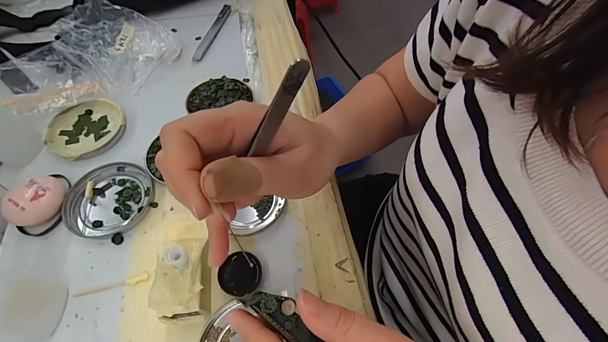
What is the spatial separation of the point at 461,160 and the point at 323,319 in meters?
0.14

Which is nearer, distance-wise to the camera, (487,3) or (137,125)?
(487,3)

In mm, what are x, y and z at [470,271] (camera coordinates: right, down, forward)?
(107, 64, 195)

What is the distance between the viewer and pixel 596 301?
0.14 m

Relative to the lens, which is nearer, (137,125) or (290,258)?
(290,258)

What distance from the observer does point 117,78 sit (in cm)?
37.4

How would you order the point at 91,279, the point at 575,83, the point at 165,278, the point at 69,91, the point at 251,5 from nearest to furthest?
the point at 575,83 < the point at 165,278 < the point at 91,279 < the point at 69,91 < the point at 251,5

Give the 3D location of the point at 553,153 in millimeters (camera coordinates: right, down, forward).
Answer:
(134, -9, 163)

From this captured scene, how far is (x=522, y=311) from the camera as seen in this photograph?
169 mm

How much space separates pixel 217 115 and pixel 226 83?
0.763ft

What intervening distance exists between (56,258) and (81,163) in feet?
0.34

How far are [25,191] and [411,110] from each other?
39.6 centimetres

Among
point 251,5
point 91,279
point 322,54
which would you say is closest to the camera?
point 91,279

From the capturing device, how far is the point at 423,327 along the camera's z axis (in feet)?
1.04

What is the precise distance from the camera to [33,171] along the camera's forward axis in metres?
0.32

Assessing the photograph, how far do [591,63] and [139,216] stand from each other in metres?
0.34

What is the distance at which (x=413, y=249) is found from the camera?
29.2cm

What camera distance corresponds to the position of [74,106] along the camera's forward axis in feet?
1.15

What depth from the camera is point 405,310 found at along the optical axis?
0.33 m

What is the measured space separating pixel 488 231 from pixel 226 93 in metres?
0.30

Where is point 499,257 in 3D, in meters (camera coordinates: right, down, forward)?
(0.118, 0.052, 0.184)

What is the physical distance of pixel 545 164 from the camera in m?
0.17
